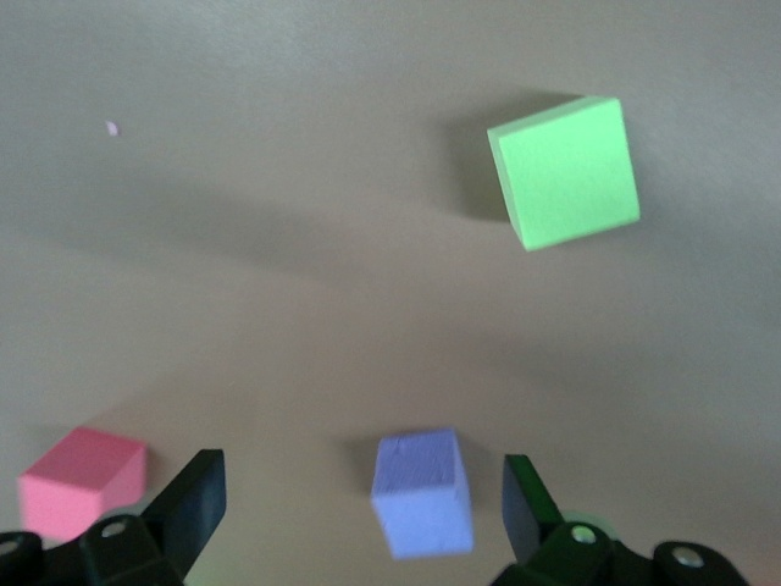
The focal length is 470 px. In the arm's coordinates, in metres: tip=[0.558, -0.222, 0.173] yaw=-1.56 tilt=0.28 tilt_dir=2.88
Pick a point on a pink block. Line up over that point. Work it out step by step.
Pink block: at (90, 475)
Going straight down, the gripper lands at: (397, 299)
Error right in the image ≈ -0.232 m
Error up in the image ≈ -0.129 m
Image right, in the arm's axes = (cos(yaw), sin(yaw)) = (cos(-1.56), sin(-1.56)) = (0.011, -1.000)
Image up, in the arm's axes = (-sin(yaw), cos(yaw)) = (1.000, 0.011)
Move = error right * image right + error up * image up = -0.232 * (0.011, -1.000) + (-0.129) * (1.000, 0.011) = (-0.132, 0.231) m
Goal = tip + move = (0.558, -0.222) + (-0.132, 0.231) = (0.426, 0.009) m
Length of the move = sqrt((-0.132)^2 + 0.231^2) = 0.266 m
Already lined up (within 0.02 m)? 0.266 >= 0.02, so no
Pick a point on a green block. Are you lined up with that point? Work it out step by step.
Green block: at (563, 161)
Going straight down, the gripper lands at: (397, 299)
Error right in the image ≈ 0.087 m
Error up in the image ≈ 0.096 m
Image right, in the arm's axes = (cos(yaw), sin(yaw)) = (cos(-1.56), sin(-1.56)) = (0.011, -1.000)
Image up, in the arm's axes = (-sin(yaw), cos(yaw)) = (1.000, 0.011)
Move = error right * image right + error up * image up = 0.087 * (0.011, -1.000) + 0.096 * (1.000, 0.011) = (0.097, -0.086) m
Goal = tip + move = (0.558, -0.222) + (0.097, -0.086) = (0.655, -0.308) m
Length of the move = sqrt(0.097^2 + (-0.086)^2) = 0.130 m
Lined up (within 0.02 m)? 0.130 >= 0.02, so no
